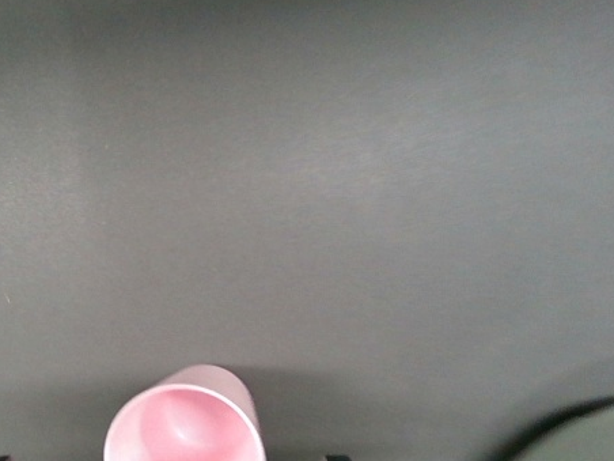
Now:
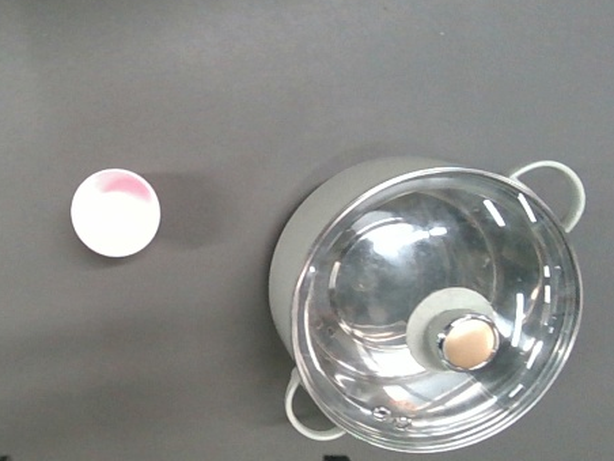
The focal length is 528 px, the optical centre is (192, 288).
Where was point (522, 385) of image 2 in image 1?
out of view
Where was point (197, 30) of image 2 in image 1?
[348, 148]
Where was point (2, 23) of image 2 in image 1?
[49, 129]
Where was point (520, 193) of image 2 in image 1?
out of view
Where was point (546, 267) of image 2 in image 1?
out of view
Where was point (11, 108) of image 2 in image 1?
[47, 248]
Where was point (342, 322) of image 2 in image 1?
out of view
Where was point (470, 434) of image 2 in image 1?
out of view
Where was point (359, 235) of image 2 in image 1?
out of view
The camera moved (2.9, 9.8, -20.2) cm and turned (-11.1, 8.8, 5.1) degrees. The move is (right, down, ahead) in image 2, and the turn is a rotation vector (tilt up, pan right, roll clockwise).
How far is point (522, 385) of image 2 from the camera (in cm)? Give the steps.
Same point in image 1: out of view, so can't triangulate
Depth ~ 45.2 cm
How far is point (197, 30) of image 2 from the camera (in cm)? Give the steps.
Same point in image 1: (348, 148)
Lens distortion: small
With the camera's turn undone = (348, 148) rotated by (11.1, -8.8, -5.1) degrees = (253, 27)
Disparity in x = 253 - 197 = 56 px
Pixels from centre = 253 - 192 = 61 px
Depth = (focal length * move right - pixels from centre * move ahead) / disparity = (528 * 2.9 - 61 * (-20.2)) / 56 = (1531.2 - (-1232.2)) / 56 = 2763.4 / 56 = 49.3 cm
